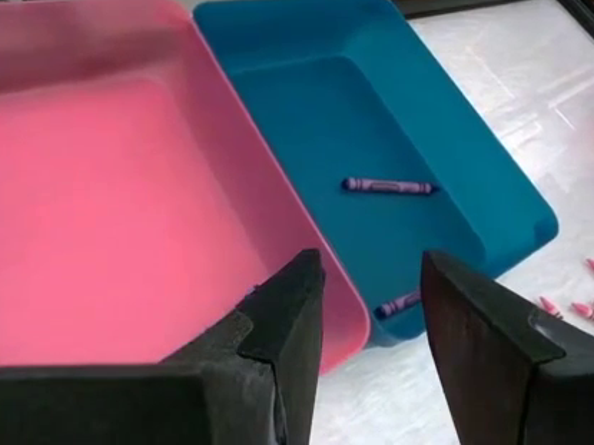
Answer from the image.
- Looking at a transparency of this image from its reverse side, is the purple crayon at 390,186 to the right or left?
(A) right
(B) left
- B
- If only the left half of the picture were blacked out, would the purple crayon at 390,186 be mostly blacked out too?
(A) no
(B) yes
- A
